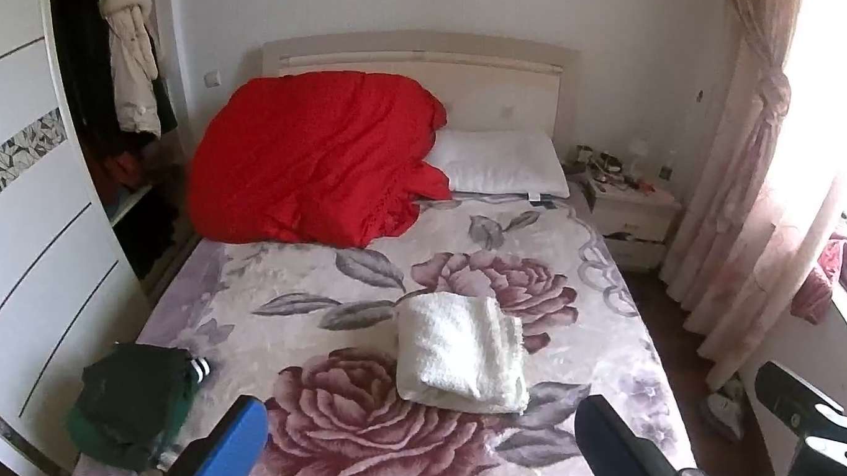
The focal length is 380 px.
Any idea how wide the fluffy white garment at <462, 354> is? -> 27.6cm
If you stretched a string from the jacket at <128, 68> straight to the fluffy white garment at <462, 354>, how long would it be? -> 188.3cm
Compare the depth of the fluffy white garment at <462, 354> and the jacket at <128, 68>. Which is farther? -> the jacket
